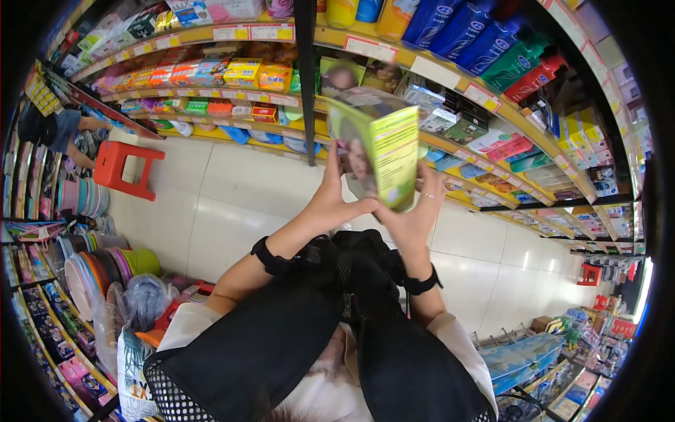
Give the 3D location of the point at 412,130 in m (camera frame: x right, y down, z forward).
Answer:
(0.091, -0.086, 0.215)

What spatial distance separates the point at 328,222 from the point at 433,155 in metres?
0.67

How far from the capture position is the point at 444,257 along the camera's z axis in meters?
1.33

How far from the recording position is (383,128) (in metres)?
0.20

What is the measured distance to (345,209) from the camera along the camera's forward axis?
0.26 metres

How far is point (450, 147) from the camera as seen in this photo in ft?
1.92

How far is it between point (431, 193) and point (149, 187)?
5.522 ft

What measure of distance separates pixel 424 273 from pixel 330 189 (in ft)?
0.59

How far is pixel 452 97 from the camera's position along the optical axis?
1.513 ft

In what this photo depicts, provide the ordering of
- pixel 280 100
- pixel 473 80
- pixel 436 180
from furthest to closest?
pixel 280 100 > pixel 473 80 > pixel 436 180

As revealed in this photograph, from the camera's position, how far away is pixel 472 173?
2.458ft

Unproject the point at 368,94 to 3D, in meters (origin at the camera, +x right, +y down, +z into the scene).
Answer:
(0.046, -0.137, 0.231)

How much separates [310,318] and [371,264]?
196mm

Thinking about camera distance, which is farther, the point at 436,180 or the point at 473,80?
the point at 473,80

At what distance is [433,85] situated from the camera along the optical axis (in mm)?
389

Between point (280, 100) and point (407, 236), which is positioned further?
point (280, 100)

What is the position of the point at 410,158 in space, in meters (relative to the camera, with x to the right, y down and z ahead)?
(0.098, -0.061, 0.245)

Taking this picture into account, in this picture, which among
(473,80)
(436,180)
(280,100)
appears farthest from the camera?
(280,100)

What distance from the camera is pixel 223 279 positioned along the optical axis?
29.6 cm

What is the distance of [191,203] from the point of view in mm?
1219

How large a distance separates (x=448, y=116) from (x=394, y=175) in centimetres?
36.2

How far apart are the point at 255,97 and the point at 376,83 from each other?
34.5cm
